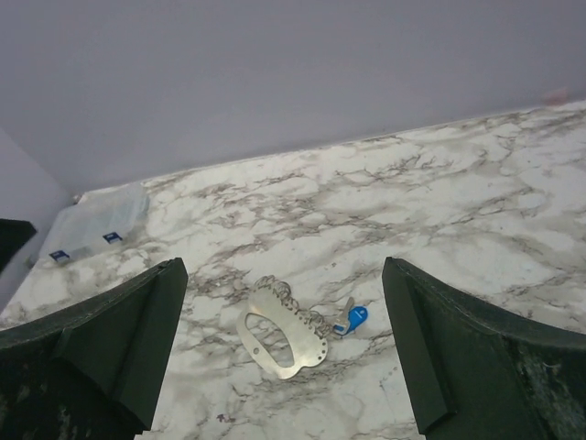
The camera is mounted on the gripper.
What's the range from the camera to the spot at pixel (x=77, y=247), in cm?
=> 68.7 centimetres
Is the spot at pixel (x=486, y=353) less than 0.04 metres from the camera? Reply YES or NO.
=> NO
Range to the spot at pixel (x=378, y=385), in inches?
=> 15.6 inches
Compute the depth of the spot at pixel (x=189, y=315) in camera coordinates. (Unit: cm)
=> 54.0 centimetres
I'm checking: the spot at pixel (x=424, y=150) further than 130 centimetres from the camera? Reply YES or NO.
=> NO
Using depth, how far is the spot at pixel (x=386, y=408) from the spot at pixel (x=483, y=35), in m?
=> 0.551 metres
